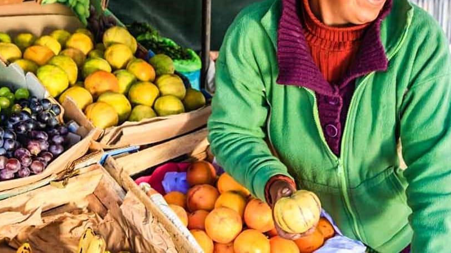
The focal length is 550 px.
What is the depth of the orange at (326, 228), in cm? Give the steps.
Edges: (319, 219), (334, 236)
Physical size ≈ 7.8 cm
Apparent size = √((334 - 319)² + (236 - 219)²) = 23 px
Depth = focal length · physical size / apparent size = 550 · 7.8 / 23 = 186.5 cm
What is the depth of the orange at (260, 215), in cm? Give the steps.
Edges: (258, 199), (258, 231)
Physical size ≈ 11.5 cm
Apparent size = 231 - 199 = 32 px
Depth = focal length · physical size / apparent size = 550 · 11.5 / 32 = 197.7 cm
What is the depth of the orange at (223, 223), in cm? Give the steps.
Edges: (204, 225), (242, 225)
Physical size ≈ 13.8 cm
Apparent size = 242 - 204 = 38 px
Depth = focal length · physical size / apparent size = 550 · 13.8 / 38 = 199.7 cm
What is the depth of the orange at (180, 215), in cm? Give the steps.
Edges: (169, 204), (187, 227)
Physical size ≈ 10.8 cm
Apparent size = √((187 - 169)² + (227 - 204)²) = 29 px
Depth = focal length · physical size / apparent size = 550 · 10.8 / 29 = 204.8 cm
